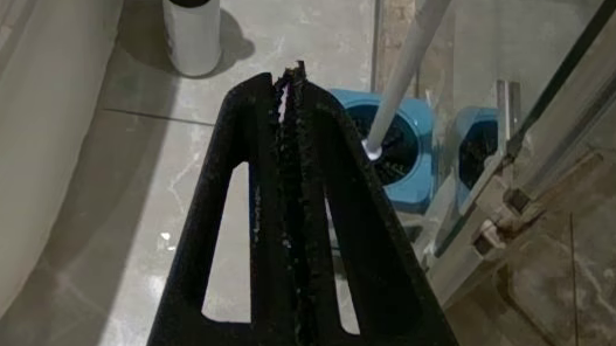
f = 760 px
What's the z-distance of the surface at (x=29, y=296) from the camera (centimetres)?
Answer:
72.3 cm
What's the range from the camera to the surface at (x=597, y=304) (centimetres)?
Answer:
75.6 cm
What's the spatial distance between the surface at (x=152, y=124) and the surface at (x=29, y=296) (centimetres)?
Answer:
23.2 cm
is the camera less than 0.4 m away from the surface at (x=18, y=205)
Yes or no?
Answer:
No
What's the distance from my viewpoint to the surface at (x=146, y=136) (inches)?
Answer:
32.4 in
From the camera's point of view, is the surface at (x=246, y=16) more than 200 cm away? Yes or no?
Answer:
No
